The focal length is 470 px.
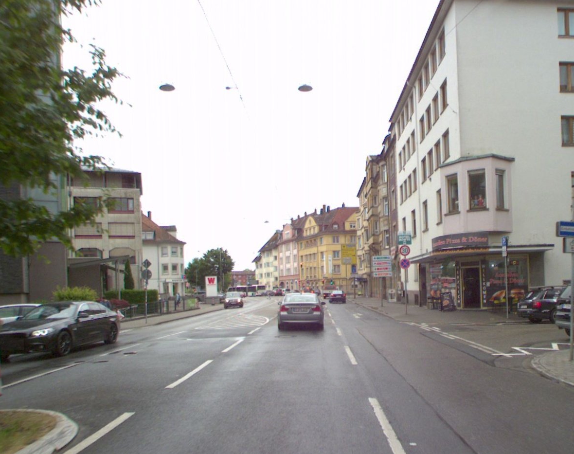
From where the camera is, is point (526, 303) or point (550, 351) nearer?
point (550, 351)

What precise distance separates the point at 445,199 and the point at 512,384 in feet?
60.0

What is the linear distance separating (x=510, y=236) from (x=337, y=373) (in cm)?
1553

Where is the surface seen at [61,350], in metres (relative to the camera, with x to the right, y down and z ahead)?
(-5.92, 3.27, 12.76)

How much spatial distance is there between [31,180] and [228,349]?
8.12m

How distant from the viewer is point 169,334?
17.7 metres

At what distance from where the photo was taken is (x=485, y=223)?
22.4 meters

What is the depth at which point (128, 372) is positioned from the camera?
30.0 feet

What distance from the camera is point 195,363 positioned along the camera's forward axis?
9711mm

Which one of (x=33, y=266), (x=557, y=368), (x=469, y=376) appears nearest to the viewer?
(x=469, y=376)

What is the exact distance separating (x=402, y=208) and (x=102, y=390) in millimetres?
34816

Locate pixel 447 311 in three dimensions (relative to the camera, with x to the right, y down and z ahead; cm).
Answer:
(848, 438, 2368)

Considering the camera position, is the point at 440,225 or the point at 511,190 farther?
the point at 440,225

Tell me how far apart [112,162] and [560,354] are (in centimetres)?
935

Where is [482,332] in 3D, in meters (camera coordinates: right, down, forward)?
(6.47, 3.43, 14.75)

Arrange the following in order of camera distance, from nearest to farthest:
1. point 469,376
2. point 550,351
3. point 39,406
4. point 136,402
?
point 39,406 < point 136,402 < point 469,376 < point 550,351

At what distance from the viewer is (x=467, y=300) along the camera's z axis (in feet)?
90.5

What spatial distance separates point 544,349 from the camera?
1071 cm

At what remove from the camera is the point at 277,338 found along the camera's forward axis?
14.0 meters

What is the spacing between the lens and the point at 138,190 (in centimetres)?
6069

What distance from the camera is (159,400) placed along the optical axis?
634 cm

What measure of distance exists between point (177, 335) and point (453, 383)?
11874 millimetres

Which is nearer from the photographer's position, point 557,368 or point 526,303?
point 557,368
